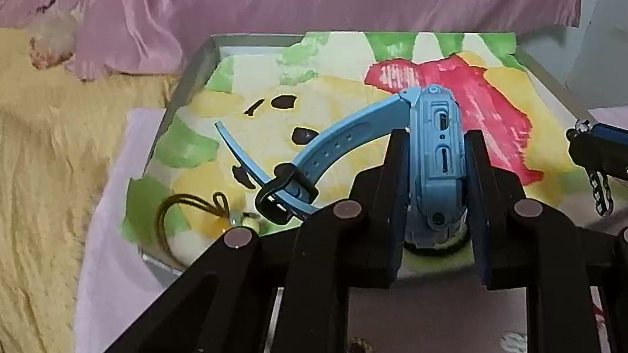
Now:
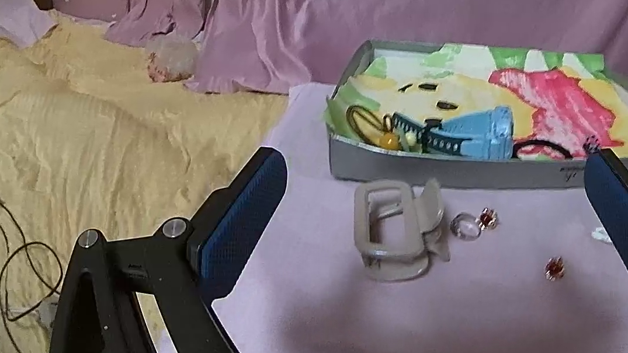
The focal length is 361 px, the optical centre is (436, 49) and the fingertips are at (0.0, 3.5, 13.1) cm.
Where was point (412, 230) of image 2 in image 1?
out of view
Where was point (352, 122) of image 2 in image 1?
[161, 231]
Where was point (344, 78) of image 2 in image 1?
[171, 111]
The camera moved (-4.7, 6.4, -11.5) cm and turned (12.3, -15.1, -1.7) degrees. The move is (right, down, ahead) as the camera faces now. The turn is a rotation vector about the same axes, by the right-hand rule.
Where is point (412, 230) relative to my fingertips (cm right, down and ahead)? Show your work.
Same point in image 1: out of view, so can't triangulate
Depth ≈ 17.6 cm
Right of the camera ≈ -1.3 cm
Down from the camera ≈ 9.7 cm
From the fingertips = (right, down, depth) − fingertips = (-1.3, 9.7, 17.6) − (0.0, 3.5, 13.1) = (-1.3, 6.2, 4.5) cm
Would the fingertips close on that exact spot? no
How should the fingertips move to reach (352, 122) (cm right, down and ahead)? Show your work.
Same point in image 1: (161, 231)
Lens distortion: too large to triangulate
Depth ≈ 24.9 cm
Right of the camera ≈ -6.0 cm
Down from the camera ≈ 5.2 cm
From the fingertips = (right, down, depth) − fingertips = (-6.0, 5.2, 24.9) − (0.0, 3.5, 13.1) = (-6.0, 1.7, 11.8) cm
Would the fingertips close on that exact spot? no
